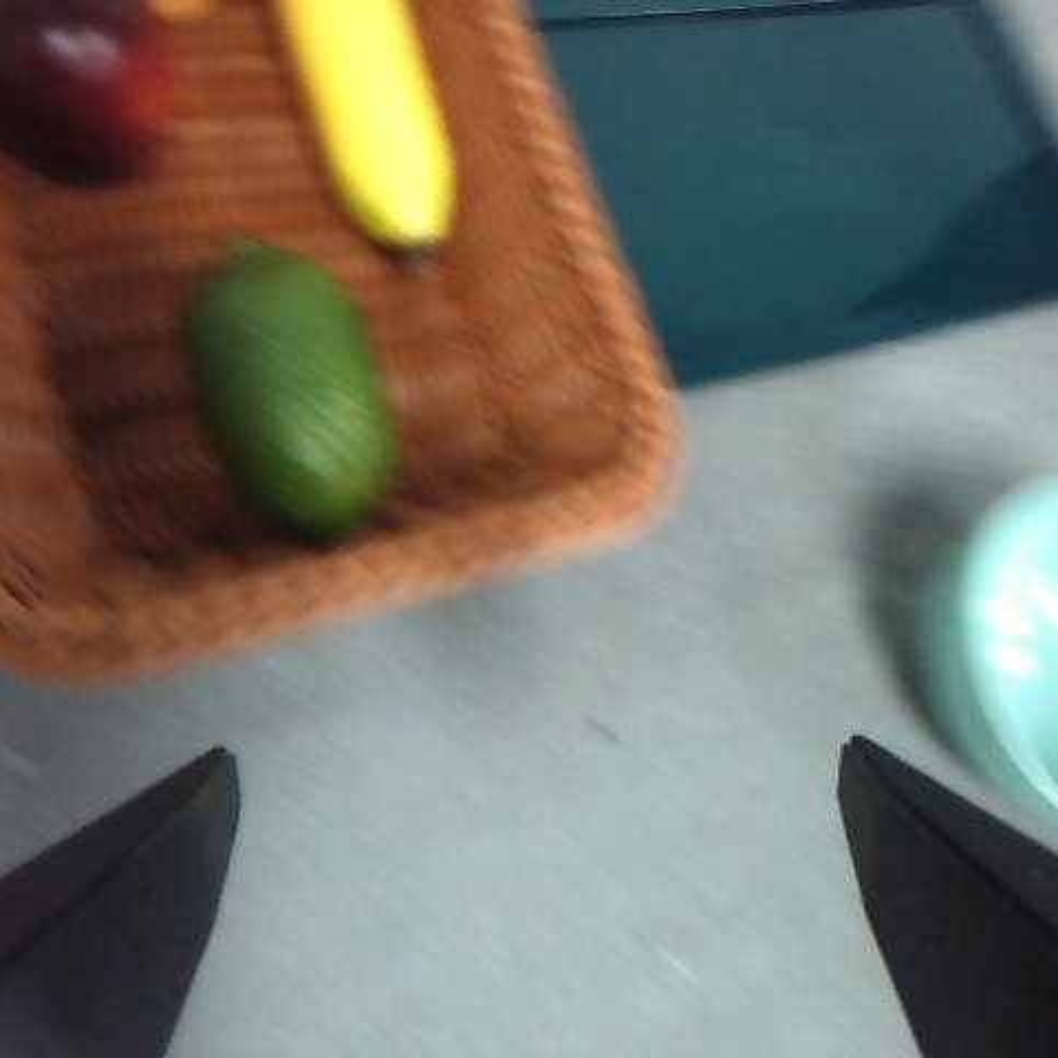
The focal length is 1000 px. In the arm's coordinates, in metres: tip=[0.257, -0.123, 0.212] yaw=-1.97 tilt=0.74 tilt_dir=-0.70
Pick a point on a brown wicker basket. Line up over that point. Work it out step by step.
Brown wicker basket: at (305, 596)
Going straight down, the gripper lands at: (381, 842)
Gap right in the picture ≈ -0.029 m
Gap up in the picture ≈ 0.056 m
Picture right, in the arm's axes = (cos(yaw), sin(yaw)) = (cos(-1.97), sin(-1.97)) = (-0.389, -0.921)
Picture up, in the arm's axes = (-sin(yaw), cos(yaw)) = (0.921, -0.389)
Move = gap right × picture right + gap up × picture up = -0.029 × (-0.389, -0.921) + 0.056 × (0.921, -0.389) = (0.063, 0.005) m
Target = tip + move = (0.257, -0.123) + (0.063, 0.005) = (0.320, -0.118) m
Length of the move = √(0.063² + 0.005²) = 0.063 m
Lined up already (within 0.02 m)? 0.063 ≥ 0.02, so no
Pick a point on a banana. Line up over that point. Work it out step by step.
Banana: at (366, 113)
Going straight down, the gripper lands at: (381, 842)
Gap right in the picture ≈ -0.022 m
Gap up in the picture ≈ 0.211 m
Picture right, in the arm's axes = (cos(yaw), sin(yaw)) = (cos(-1.97), sin(-1.97)) = (-0.389, -0.921)
Picture up, in the arm's axes = (-sin(yaw), cos(yaw)) = (0.921, -0.389)
Move = gap right × picture right + gap up × picture up = -0.022 × (-0.389, -0.921) + 0.211 × (0.921, -0.389) = (0.203, -0.062) m
Target = tip + move = (0.257, -0.123) + (0.203, -0.062) = (0.460, -0.185) m
Length of the move = √(0.203² + (-0.062)²) = 0.212 m
Lined up already (within 0.02 m)? 0.212 ≥ 0.02, so no
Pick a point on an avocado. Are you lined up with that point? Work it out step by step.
Avocado: at (287, 389)
Going straight down, the gripper lands at: (381, 842)
Gap right in the picture ≈ -0.038 m
Gap up in the picture ≈ 0.110 m
Picture right, in the arm's axes = (cos(yaw), sin(yaw)) = (cos(-1.97), sin(-1.97)) = (-0.389, -0.921)
Picture up, in the arm's axes = (-sin(yaw), cos(yaw)) = (0.921, -0.389)
Move = gap right × picture right + gap up × picture up = -0.038 × (-0.389, -0.921) + 0.110 × (0.921, -0.389) = (0.116, -0.008) m
Target = tip + move = (0.257, -0.123) + (0.116, -0.008) = (0.373, -0.131) m
Length of the move = √(0.116² + (-0.008)²) = 0.116 m
Lined up (within 0.02 m)? 0.116 ≥ 0.02, so no
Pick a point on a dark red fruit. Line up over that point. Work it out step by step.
Dark red fruit: at (62, 84)
Going straight down, the gripper lands at: (381, 842)
Gap right in the picture ≈ -0.102 m
Gap up in the picture ≈ 0.189 m
Picture right, in the arm's axes = (cos(yaw), sin(yaw)) = (cos(-1.97), sin(-1.97)) = (-0.389, -0.921)
Picture up, in the arm's axes = (-sin(yaw), cos(yaw)) = (0.921, -0.389)
Move = gap right × picture right + gap up × picture up = -0.102 × (-0.389, -0.921) + 0.189 × (0.921, -0.389) = (0.214, 0.020) m
Target = tip + move = (0.257, -0.123) + (0.214, 0.020) = (0.471, -0.103) m
Length of the move = √(0.214² + 0.020²) = 0.215 m
Lined up already (within 0.02 m)? 0.215 ≥ 0.02, so no
